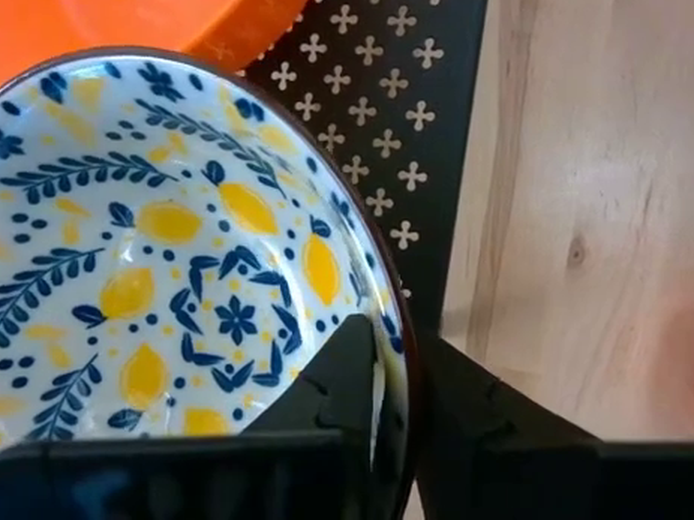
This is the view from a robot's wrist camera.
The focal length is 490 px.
(1) How far laterally do the gripper fingers have to travel to be aligned with the patterned bowl seen at column 149, row 257, in centimetres?
Solution: left: 6.7 cm
(2) Give me the range from the camera to the orange bowl seen at column 2, row 24. Report lengths in centimetres.
Solution: 12.3 cm
(3) What forward distance along the tool axis separates the fingertips from the patterned bowl seen at column 149, row 257, in centimetres?
Solution: 3.5 cm
(4) how far left right up down to get on the orange bowl seen at column 2, row 24
Report lengths in centimetres.
Solution: left: 9.8 cm, then up: 6.9 cm
